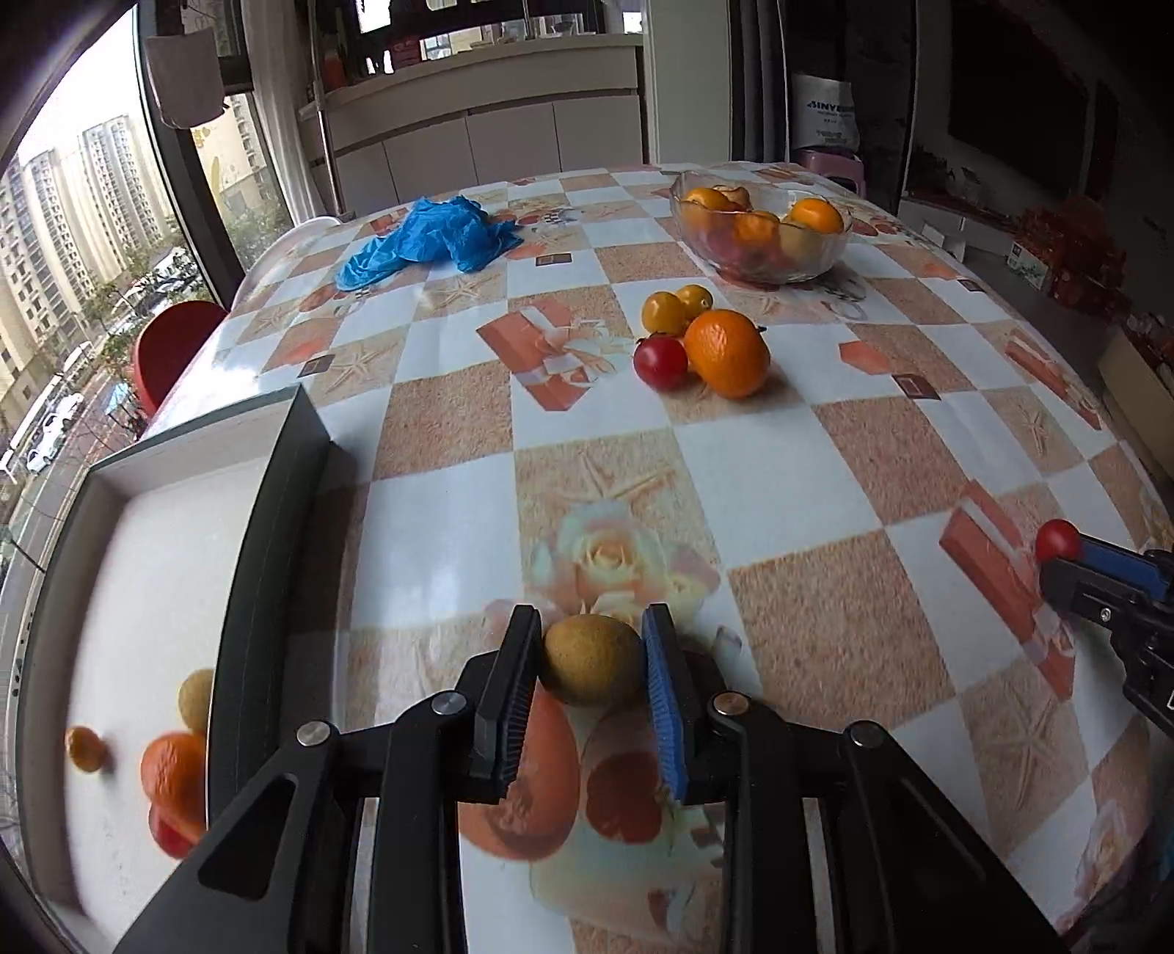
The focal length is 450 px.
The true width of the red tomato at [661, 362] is 2.3 cm.
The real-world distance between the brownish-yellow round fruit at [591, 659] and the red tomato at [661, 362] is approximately 12.5 cm.
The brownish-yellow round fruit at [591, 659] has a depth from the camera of 9.9 cm.
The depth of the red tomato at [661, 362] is 17.7 cm.
